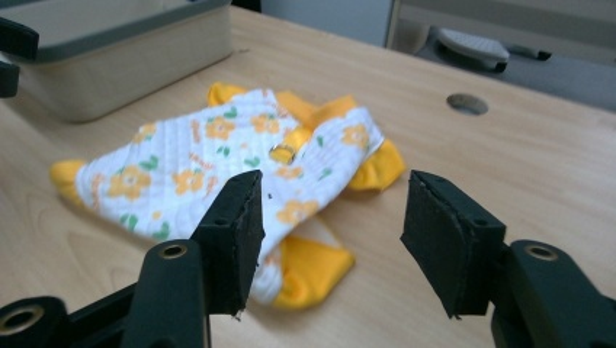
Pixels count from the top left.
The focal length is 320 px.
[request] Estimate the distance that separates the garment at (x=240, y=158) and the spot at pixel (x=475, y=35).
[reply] 1.309 meters
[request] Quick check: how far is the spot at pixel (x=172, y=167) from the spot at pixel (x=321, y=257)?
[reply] 0.148 meters
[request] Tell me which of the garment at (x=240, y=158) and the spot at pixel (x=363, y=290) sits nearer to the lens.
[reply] The spot at pixel (x=363, y=290)
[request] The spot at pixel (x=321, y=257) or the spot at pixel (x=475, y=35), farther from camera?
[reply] The spot at pixel (x=475, y=35)
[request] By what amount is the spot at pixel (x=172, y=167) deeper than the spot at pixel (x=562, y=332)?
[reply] 0.223 meters
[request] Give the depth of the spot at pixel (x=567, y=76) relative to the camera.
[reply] 1.603 meters
